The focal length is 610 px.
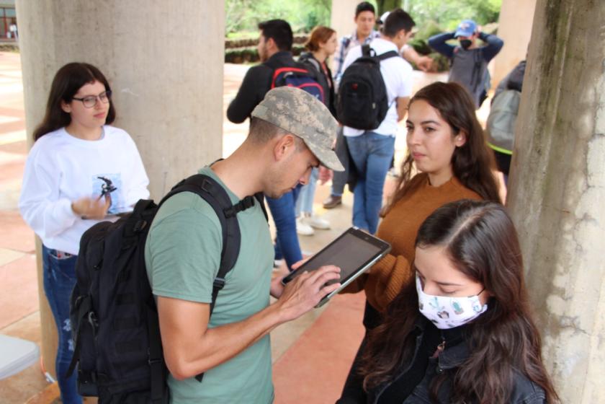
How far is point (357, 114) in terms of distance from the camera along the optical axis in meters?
4.94

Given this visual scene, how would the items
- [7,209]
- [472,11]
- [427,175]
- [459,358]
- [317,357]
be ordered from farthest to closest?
[472,11] > [7,209] > [317,357] > [427,175] > [459,358]

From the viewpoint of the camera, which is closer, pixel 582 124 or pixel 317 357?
pixel 582 124

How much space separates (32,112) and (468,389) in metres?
2.67

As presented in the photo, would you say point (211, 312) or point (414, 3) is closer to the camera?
point (211, 312)

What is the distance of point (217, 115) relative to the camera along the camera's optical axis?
3545mm

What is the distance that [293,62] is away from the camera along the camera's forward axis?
4.51 meters

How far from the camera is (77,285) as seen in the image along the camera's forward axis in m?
2.02

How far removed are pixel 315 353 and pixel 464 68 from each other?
175 inches

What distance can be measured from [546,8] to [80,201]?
213cm

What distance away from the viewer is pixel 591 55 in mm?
2234

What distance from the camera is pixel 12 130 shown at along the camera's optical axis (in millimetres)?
10375

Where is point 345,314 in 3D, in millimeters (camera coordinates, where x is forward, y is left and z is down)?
(4688, -332, 872)

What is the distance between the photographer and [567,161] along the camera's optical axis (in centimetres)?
238

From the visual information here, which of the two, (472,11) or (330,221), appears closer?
(330,221)

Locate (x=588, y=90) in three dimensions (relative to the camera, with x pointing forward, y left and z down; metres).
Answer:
(2.26, -1.07, -0.41)

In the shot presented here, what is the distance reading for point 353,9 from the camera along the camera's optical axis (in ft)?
42.6

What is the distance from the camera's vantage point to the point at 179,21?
316 cm

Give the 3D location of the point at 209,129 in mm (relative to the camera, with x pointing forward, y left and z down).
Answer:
(3498, 534, -418)

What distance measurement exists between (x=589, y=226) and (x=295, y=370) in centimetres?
217

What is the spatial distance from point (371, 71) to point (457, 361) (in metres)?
3.49

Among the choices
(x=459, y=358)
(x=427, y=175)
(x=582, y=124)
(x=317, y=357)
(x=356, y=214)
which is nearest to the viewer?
(x=459, y=358)

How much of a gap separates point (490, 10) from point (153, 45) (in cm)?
3782
